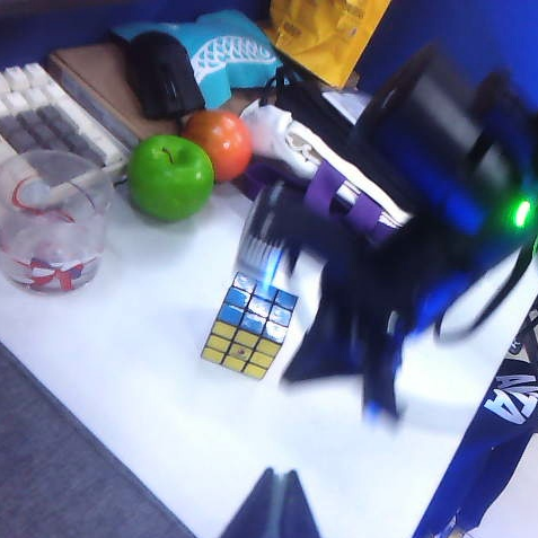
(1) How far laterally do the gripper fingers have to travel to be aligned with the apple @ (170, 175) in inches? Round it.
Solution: 6 to the left
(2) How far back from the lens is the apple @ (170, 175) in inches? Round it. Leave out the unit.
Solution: 18
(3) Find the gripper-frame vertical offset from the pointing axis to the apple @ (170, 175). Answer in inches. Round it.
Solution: 3 down
